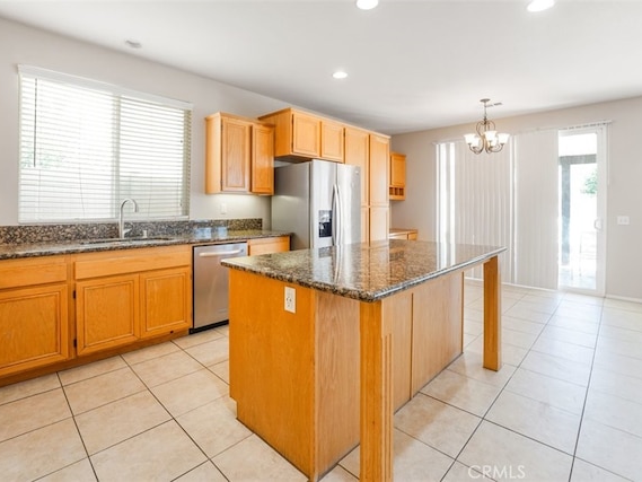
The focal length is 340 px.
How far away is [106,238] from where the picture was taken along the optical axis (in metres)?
3.02

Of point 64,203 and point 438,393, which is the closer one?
point 438,393

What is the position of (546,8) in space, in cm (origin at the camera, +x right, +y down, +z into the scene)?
(155, -160, 238)

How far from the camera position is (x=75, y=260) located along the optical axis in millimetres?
2362

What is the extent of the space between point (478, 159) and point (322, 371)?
4982 millimetres

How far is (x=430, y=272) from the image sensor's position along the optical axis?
155 centimetres

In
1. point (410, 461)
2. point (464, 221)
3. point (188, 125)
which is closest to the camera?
point (410, 461)

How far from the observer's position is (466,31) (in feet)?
8.80

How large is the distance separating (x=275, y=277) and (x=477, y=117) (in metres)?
4.94

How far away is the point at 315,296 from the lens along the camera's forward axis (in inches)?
55.5

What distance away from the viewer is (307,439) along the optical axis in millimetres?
1488

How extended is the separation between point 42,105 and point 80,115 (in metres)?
0.26

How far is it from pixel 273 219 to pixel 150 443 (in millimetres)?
2840

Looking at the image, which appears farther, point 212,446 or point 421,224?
point 421,224

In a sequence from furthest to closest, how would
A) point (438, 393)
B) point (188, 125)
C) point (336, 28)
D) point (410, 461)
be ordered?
point (188, 125)
point (336, 28)
point (438, 393)
point (410, 461)

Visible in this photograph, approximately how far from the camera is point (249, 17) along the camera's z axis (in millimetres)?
2475

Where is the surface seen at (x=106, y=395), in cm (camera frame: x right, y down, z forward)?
(-135, 97, 212)

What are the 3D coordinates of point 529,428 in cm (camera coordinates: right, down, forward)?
(112, 100, 185)

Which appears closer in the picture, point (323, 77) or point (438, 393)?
point (438, 393)

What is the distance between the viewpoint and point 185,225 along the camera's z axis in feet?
11.7

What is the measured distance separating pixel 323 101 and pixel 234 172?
1.66 m

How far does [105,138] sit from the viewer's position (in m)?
3.04

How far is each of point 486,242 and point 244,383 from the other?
4735mm
